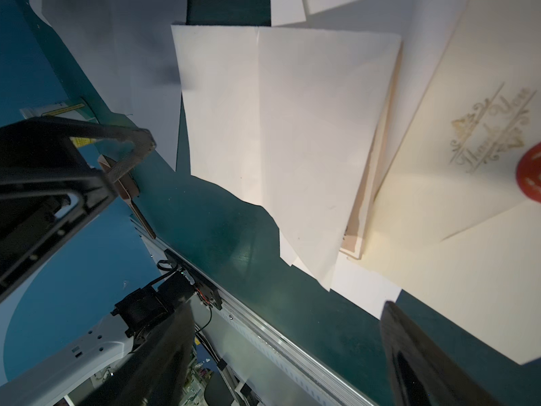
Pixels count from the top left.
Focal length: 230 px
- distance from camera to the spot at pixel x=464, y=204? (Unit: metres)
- About 0.109m.
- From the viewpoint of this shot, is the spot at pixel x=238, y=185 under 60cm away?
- Yep.
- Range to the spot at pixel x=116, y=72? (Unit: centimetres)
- About 28.5cm.
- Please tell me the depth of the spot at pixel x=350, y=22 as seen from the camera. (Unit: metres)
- About 0.102m.
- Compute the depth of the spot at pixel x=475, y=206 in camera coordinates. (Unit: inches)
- About 4.2in.
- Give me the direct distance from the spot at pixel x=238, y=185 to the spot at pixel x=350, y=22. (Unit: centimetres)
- About 16.2cm.
